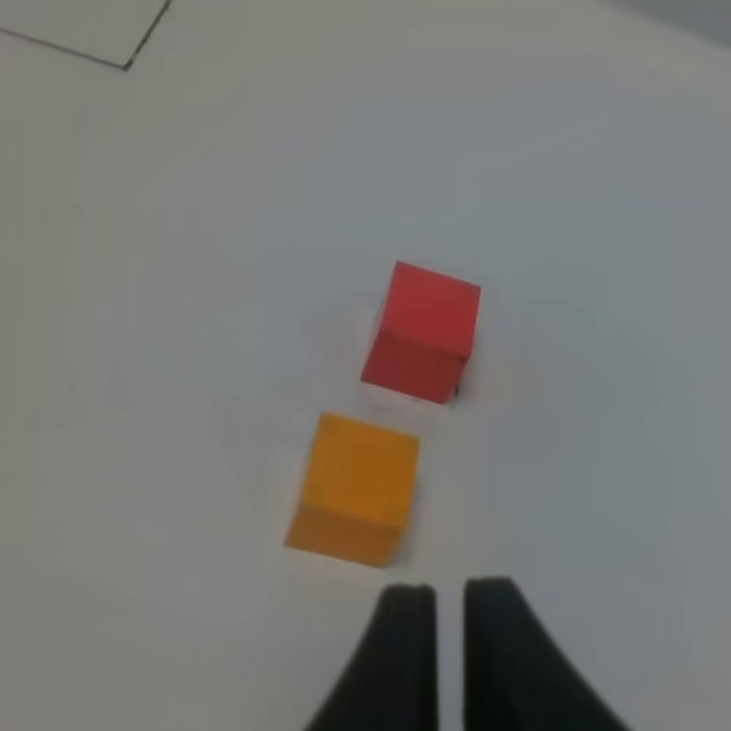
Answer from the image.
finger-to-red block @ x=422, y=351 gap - 29 cm
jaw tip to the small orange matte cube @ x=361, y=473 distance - 24 cm
